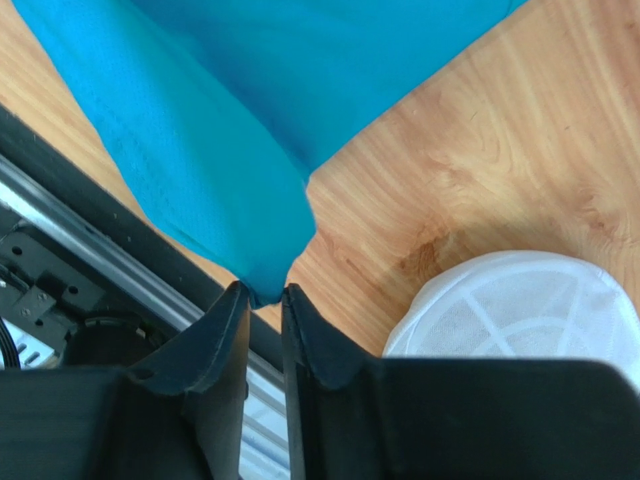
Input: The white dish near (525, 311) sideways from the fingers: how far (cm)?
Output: 14.6 to the right
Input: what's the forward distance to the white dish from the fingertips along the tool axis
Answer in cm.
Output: 3.9
